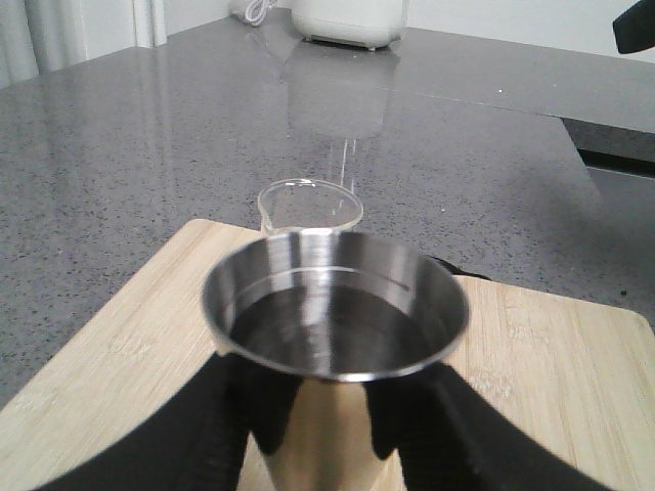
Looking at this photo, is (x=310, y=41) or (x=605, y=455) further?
(x=310, y=41)

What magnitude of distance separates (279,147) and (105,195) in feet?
0.575

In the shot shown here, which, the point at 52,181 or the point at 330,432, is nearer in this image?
the point at 330,432

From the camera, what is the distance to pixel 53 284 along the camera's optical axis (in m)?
0.286

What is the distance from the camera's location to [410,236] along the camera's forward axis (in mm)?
374

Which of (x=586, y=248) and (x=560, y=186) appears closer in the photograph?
(x=586, y=248)

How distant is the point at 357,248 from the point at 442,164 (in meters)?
0.414

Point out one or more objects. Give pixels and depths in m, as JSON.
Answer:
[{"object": "jigger", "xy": [338, 308], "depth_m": 0.113}, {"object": "white appliance", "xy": [348, 19], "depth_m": 0.896}]

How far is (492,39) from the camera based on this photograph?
1196mm

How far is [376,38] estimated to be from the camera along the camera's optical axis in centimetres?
91.2

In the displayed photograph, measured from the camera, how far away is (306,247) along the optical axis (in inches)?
4.38

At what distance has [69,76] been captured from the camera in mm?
615

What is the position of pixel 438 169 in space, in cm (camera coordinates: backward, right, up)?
(-49.3, 10.8, 5.4)

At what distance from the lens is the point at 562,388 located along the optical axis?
0.234m

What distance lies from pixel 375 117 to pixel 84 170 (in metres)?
0.336

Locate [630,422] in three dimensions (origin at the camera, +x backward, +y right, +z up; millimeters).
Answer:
(-221, 131, -86)

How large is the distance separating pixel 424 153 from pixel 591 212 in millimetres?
165

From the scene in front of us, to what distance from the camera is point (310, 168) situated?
1.518 feet
